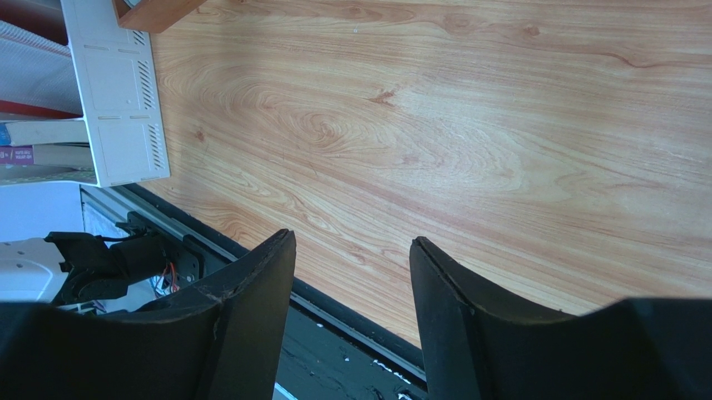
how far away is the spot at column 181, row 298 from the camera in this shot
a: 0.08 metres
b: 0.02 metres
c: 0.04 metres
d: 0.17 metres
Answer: a: 0.08 metres
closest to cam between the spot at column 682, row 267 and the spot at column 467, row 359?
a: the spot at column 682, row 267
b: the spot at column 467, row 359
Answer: b: the spot at column 467, row 359
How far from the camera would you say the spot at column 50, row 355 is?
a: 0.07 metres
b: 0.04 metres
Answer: b: 0.04 metres
